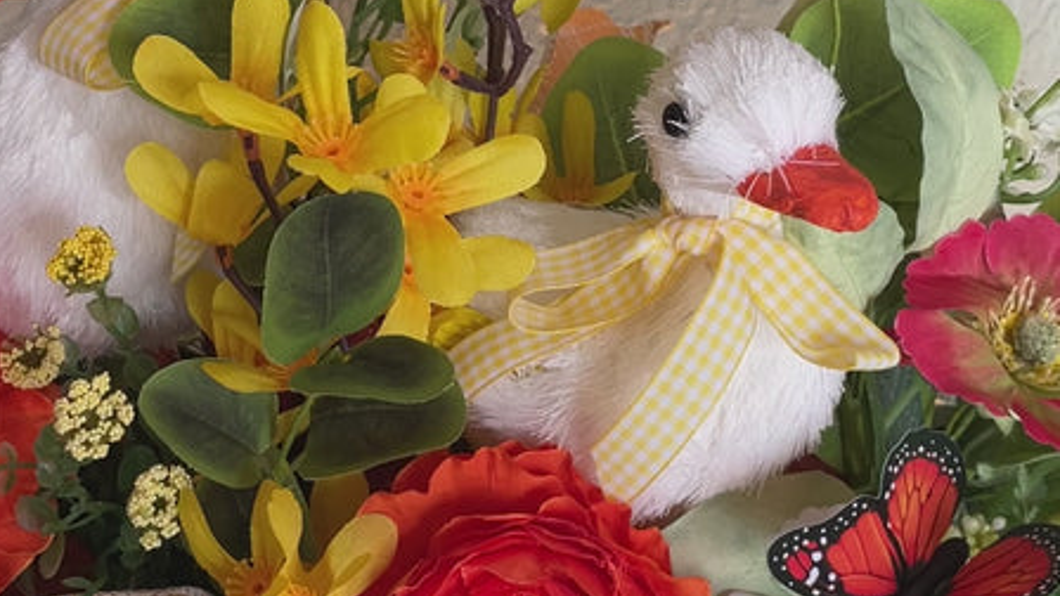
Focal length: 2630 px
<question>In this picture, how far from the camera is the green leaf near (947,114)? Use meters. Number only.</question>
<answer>0.572</answer>
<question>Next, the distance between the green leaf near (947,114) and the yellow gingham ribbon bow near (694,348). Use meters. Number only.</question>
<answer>0.078</answer>
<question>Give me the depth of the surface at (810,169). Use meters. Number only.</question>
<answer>0.548</answer>
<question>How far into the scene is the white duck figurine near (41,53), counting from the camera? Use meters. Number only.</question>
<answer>0.599</answer>
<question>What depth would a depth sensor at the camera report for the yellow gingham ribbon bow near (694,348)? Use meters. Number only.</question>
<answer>0.553</answer>
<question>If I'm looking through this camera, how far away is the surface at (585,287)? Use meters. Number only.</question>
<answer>0.569</answer>
